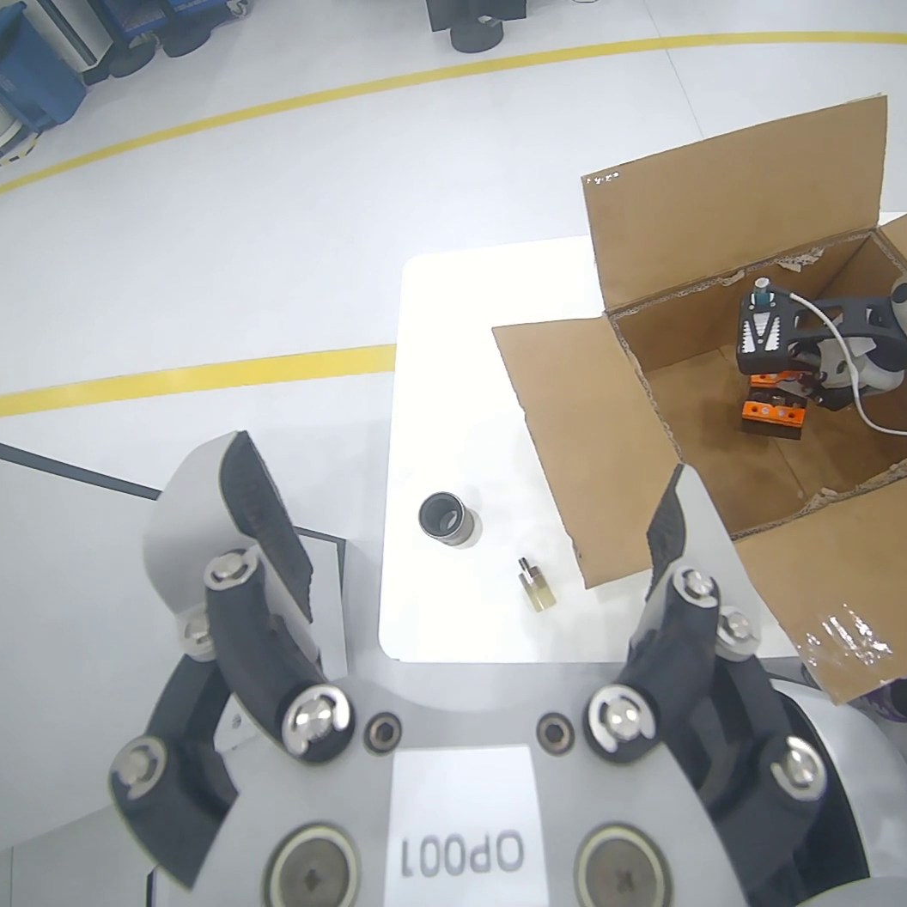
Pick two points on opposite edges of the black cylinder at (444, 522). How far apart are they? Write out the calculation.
Real span: about 4.8 cm
Edges: (431, 537), (462, 503)
Span in the image = sqrt((462 - 431)^2 + (537 - 503)^2) = 46 px
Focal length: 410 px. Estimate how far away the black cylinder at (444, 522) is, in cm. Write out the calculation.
Depth = focal length * real span / span in the image = 410 * 4.8 / 46 = 42.8 cm
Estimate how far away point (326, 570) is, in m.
1.009
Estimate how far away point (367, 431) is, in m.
1.243
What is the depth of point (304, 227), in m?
1.568
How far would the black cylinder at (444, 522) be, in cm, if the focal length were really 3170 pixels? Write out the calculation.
Depth = focal length * real span / span in the image = 3170 * 4.8 / 46 = 330.8 cm
